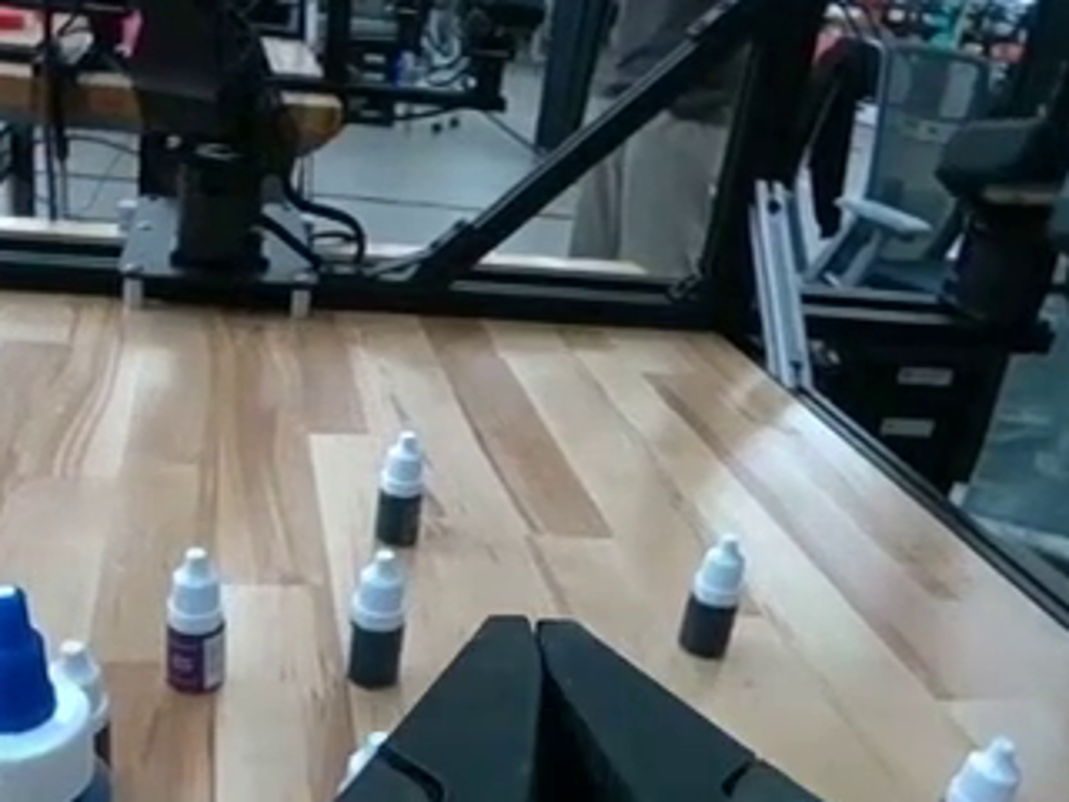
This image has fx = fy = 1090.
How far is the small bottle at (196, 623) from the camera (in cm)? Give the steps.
True size ~ 4.9 cm
Opposite edges: (192, 693), (201, 549)
Size in the image = sqrt((201 - 192)**2 + (693 - 549)**2) = 144 px
Distance = focal length * true size / size in the image = 1090 * 4.9 / 144 = 37.1 cm
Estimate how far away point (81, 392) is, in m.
0.57
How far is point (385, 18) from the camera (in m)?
3.08
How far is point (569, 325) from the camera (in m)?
0.76
